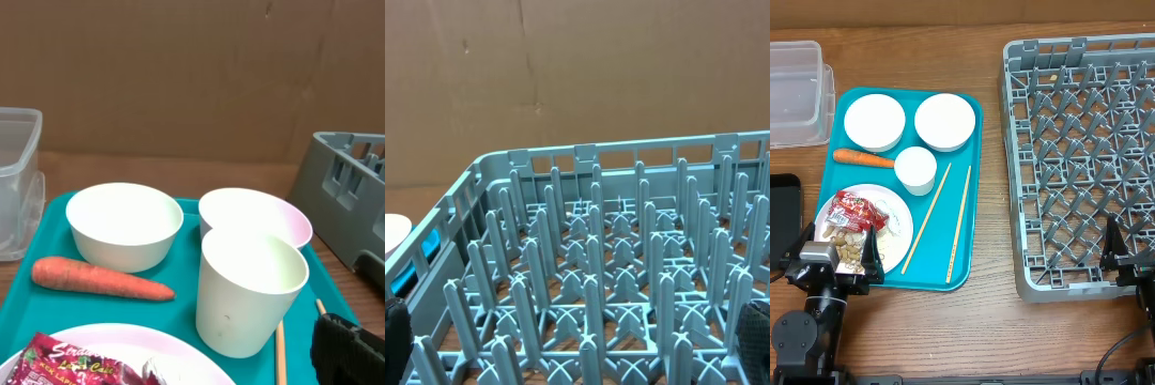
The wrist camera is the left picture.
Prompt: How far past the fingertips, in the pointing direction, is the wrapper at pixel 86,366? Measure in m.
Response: Around 0.096 m forward.

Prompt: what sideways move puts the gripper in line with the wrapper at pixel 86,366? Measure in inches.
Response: Looks like 1.5 in left.

